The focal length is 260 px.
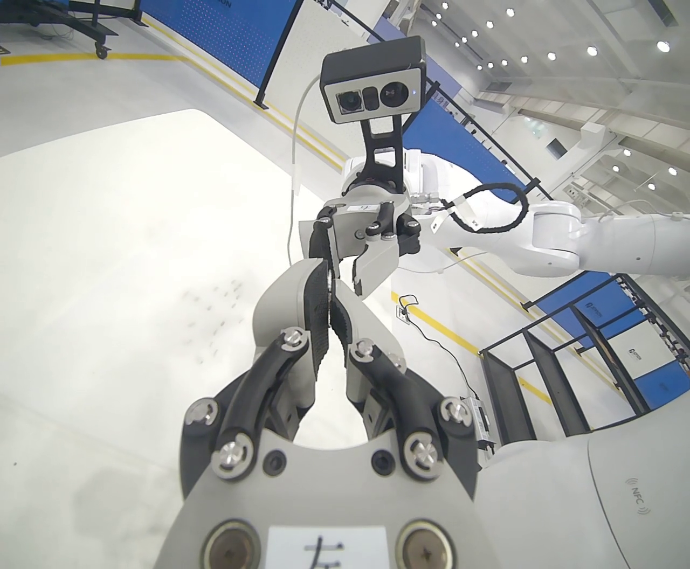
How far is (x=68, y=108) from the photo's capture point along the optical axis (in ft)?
4.026

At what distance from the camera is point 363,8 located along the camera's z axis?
142.61 inches

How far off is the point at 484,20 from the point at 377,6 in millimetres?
2457

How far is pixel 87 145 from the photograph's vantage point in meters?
0.329

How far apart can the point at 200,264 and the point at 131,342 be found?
4.94 inches

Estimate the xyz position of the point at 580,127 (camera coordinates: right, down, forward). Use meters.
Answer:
(4.259, -2.727, 4.098)

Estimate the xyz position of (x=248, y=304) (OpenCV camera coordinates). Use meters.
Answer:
(-0.115, 0.025, 0.339)

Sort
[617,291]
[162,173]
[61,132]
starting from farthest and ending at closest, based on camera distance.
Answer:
[617,291] > [61,132] > [162,173]

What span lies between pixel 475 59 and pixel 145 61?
6.174 meters

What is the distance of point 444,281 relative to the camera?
272.6 centimetres

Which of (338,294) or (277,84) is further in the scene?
(277,84)

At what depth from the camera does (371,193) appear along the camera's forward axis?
0.221m

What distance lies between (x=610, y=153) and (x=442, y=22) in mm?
4008

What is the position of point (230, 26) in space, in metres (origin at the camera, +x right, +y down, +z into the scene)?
(-1.013, -2.493, 2.300)

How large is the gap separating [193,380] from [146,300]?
3.93 inches

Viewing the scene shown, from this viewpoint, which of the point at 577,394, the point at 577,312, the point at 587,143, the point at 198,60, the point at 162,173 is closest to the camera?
the point at 162,173

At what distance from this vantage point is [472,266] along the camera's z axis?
11.621 ft

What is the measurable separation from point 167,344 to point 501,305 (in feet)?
12.418

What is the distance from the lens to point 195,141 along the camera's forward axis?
48.1 centimetres

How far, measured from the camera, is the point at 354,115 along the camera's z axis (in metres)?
0.179

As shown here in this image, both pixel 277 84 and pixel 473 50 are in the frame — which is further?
pixel 473 50

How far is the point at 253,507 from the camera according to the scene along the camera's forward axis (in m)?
0.051
